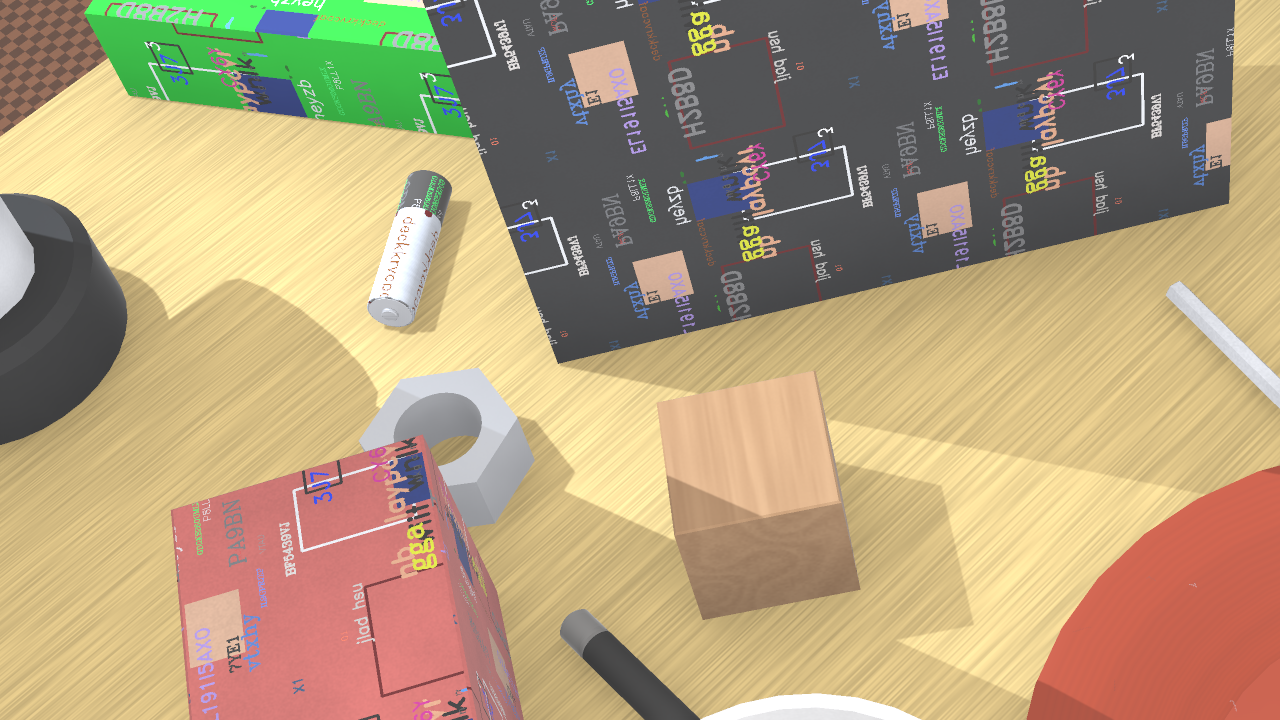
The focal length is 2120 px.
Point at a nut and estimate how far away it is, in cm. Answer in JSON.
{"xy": [456, 416], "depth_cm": 59.0}
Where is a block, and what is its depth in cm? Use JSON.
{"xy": [756, 496], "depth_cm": 51.5}
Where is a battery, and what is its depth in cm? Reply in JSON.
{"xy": [409, 249], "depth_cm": 62.7}
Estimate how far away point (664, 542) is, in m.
0.562
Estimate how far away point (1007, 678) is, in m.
0.518
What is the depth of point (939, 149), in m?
0.560
